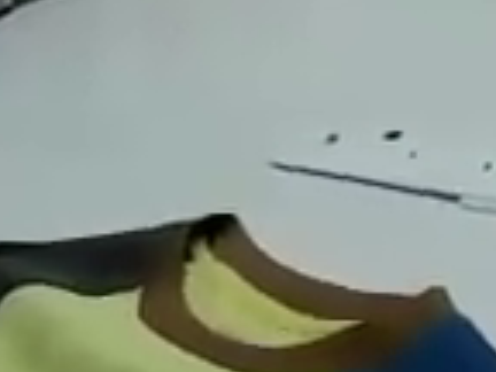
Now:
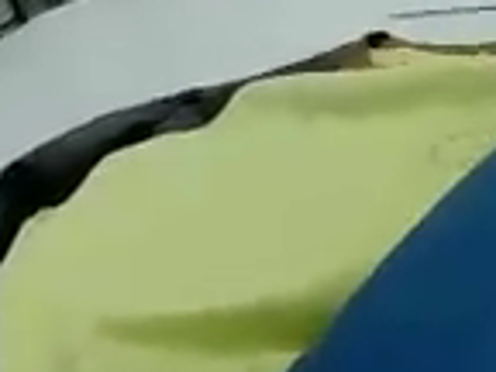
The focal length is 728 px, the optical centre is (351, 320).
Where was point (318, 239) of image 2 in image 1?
out of view
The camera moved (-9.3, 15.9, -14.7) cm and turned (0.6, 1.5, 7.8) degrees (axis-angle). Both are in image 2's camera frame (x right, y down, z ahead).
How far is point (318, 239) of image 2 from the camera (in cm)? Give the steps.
Match in image 1: out of view, so can't triangulate
Estimated depth ≈ 29.3 cm
